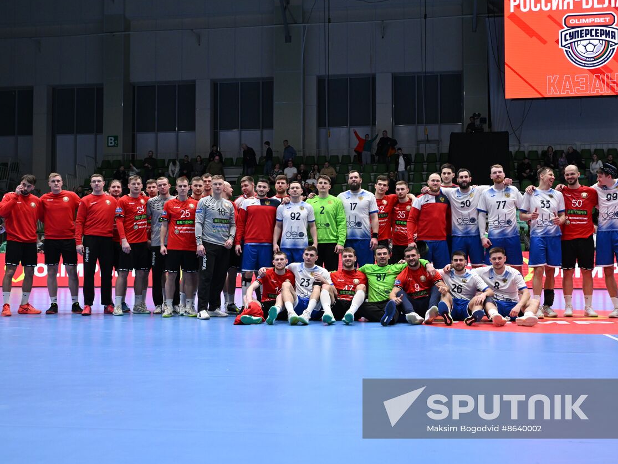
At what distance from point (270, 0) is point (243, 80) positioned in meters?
3.39

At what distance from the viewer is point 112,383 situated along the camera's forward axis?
16.9ft

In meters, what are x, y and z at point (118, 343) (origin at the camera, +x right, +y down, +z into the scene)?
(-2.15, 1.26, 7.44)

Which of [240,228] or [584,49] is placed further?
[584,49]

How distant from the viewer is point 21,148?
2939 centimetres

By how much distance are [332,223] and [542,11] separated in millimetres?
13549

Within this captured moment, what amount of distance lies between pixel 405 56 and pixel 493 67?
11.7ft

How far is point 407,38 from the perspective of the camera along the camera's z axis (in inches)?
1018

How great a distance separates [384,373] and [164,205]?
20.7 feet

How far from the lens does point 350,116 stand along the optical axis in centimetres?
2670

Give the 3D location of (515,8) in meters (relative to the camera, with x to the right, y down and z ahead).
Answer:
(6.50, -7.04, 20.28)

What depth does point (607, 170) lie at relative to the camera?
9881mm

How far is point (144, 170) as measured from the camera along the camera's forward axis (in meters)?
25.9

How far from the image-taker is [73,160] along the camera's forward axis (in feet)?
95.0

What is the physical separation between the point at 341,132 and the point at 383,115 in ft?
6.16

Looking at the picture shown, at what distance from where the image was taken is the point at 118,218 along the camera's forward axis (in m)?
10.8

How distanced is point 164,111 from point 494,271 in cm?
2168

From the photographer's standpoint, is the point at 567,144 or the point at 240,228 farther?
the point at 567,144

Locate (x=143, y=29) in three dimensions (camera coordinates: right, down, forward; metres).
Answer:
(-6.96, -8.50, 27.67)

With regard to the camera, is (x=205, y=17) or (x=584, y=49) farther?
(x=205, y=17)

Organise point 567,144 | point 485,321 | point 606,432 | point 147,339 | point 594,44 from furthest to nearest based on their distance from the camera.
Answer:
1. point 567,144
2. point 594,44
3. point 485,321
4. point 147,339
5. point 606,432

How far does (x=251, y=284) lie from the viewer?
989 cm

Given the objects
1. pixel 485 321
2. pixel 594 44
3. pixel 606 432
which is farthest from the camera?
pixel 594 44
